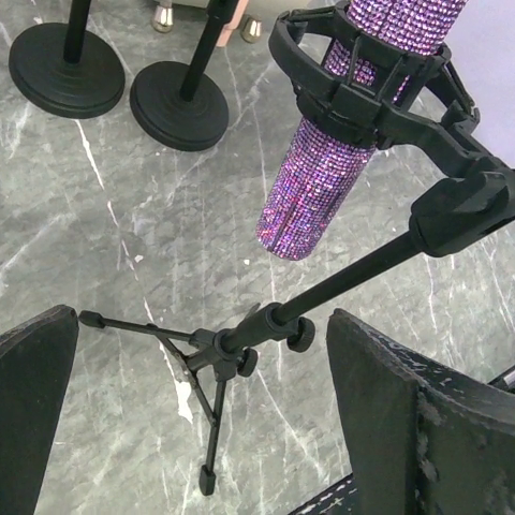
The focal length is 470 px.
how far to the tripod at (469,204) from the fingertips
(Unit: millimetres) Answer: 92
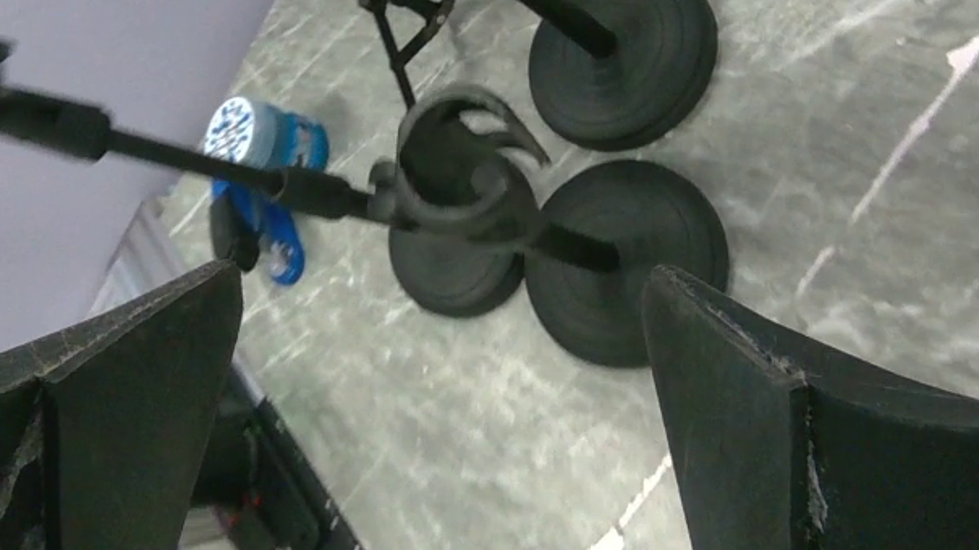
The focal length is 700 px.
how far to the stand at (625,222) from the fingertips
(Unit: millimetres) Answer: 235
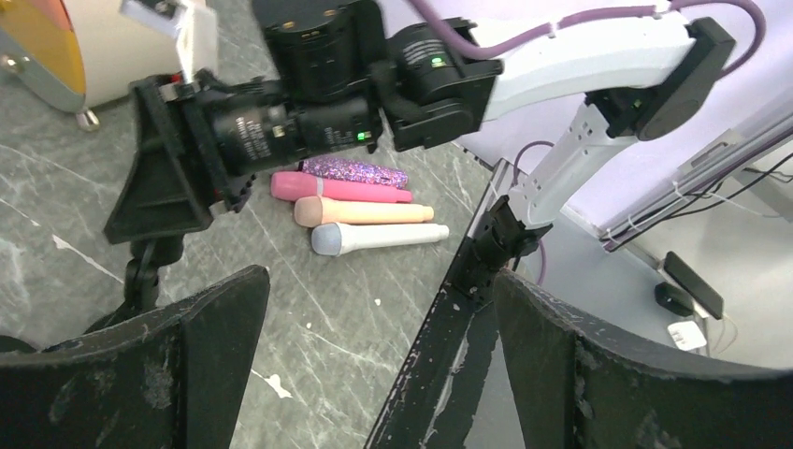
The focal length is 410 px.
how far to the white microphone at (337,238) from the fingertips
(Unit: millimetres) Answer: 412
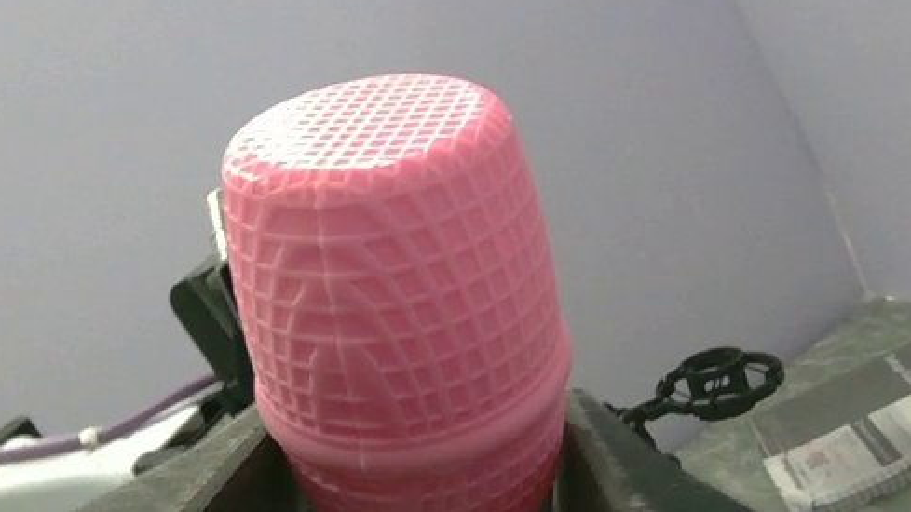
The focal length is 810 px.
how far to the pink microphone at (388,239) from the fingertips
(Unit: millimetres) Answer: 61
